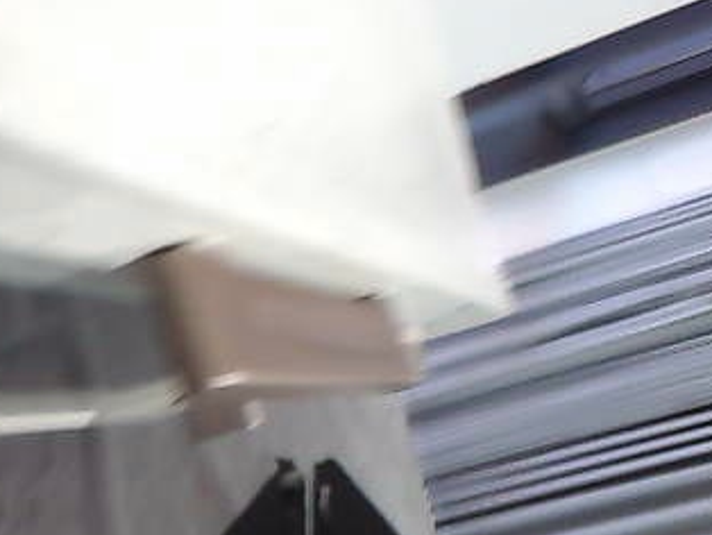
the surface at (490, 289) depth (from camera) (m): 0.390
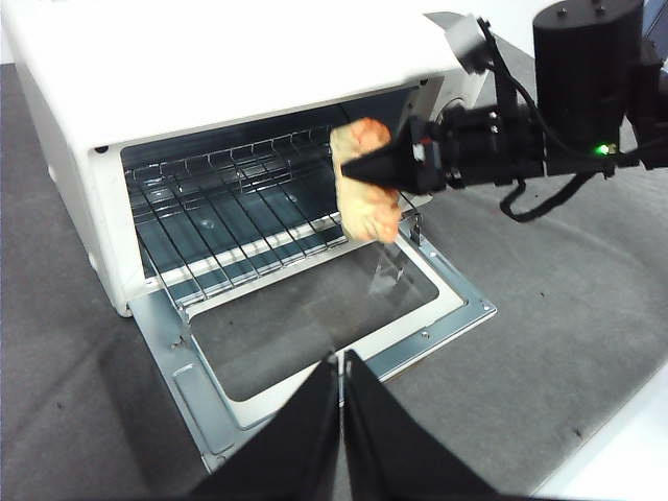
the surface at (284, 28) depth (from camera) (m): 0.392
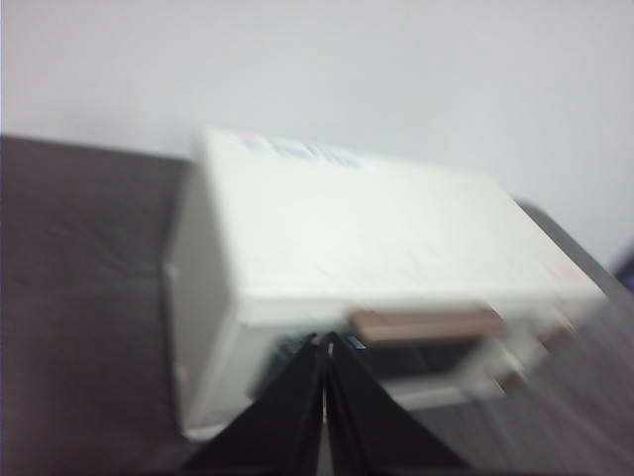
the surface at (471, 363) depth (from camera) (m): 0.453
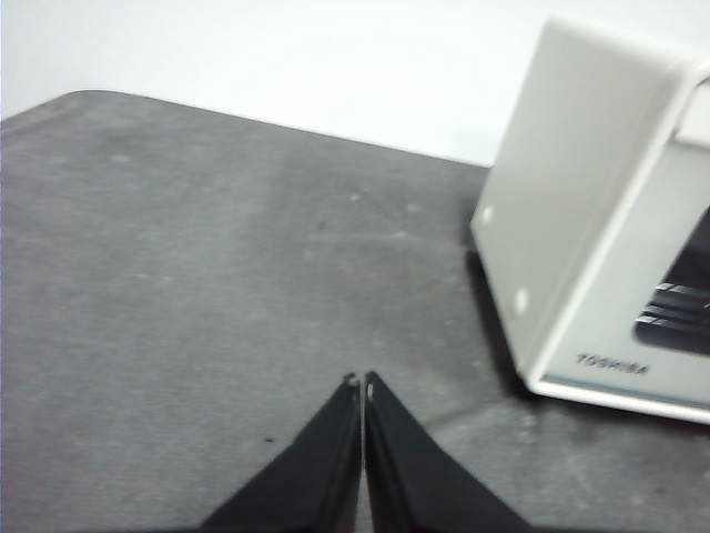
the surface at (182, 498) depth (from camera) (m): 0.219
